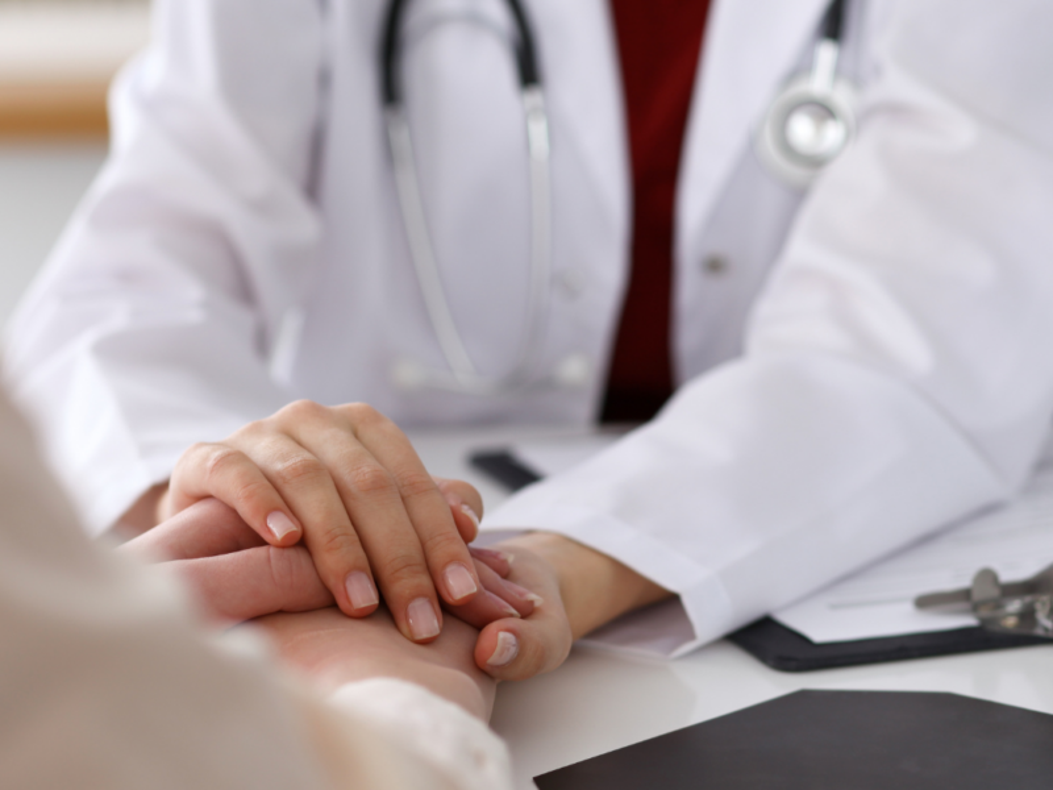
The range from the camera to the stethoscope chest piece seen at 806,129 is 55.4 centimeters.
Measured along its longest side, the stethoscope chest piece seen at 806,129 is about 4.5 centimeters.
